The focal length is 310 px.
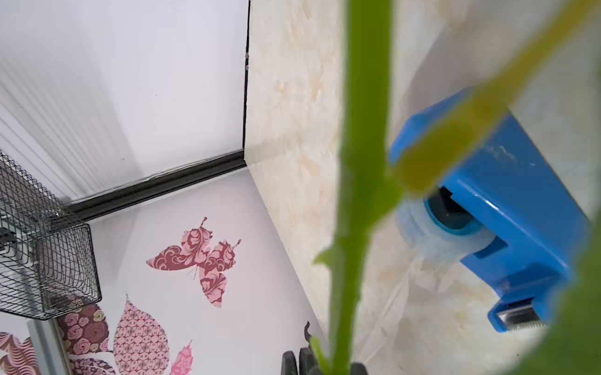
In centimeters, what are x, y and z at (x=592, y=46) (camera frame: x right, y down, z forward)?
(11.8, -5.3, 11.5)

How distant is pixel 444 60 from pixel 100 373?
2.452ft

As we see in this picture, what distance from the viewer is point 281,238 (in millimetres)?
710

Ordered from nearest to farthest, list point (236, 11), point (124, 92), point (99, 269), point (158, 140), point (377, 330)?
point (377, 330) < point (236, 11) < point (124, 92) < point (158, 140) < point (99, 269)

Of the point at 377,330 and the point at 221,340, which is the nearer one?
the point at 377,330

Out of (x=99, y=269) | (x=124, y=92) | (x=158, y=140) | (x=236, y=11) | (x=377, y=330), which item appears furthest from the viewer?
(x=99, y=269)

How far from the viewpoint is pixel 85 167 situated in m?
0.629

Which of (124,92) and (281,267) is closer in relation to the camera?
(124,92)

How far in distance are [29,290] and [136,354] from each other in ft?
0.719

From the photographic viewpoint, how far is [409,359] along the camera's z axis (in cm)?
33.2

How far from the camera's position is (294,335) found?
0.698 metres

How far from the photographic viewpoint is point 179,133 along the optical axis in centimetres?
65.1

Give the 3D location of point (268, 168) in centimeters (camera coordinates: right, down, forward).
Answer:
(-5.7, -3.3, 61.5)

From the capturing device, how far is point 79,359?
0.623 m

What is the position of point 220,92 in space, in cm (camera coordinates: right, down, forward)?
(-14.1, -15.9, 60.2)

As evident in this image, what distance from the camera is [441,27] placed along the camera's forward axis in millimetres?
178

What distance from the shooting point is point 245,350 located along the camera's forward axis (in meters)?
0.672

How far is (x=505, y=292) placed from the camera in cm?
14.7

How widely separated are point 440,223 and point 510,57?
0.276 feet

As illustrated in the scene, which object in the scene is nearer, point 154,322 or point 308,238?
point 308,238

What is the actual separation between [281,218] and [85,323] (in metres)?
0.419

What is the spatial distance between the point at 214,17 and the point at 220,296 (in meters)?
0.510

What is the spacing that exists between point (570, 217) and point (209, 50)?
0.511 metres
